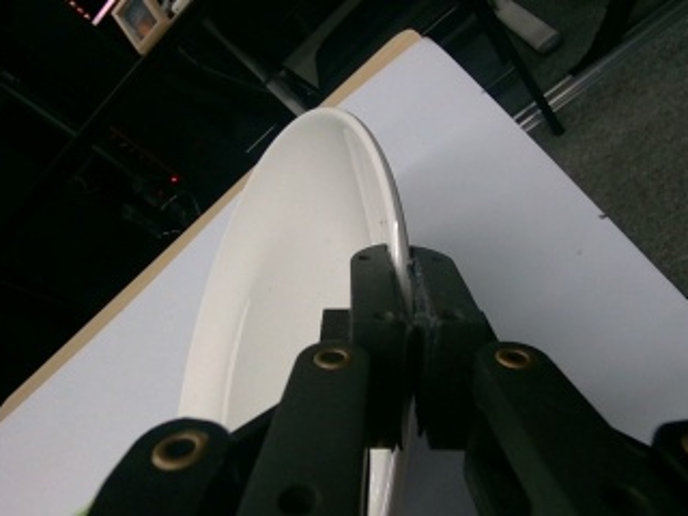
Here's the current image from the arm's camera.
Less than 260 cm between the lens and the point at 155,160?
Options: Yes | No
Yes
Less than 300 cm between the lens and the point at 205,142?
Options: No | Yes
Yes
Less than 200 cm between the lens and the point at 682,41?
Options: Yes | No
Yes
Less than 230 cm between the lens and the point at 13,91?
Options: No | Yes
Yes
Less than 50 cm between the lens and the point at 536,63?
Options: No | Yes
No
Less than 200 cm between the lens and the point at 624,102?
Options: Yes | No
Yes
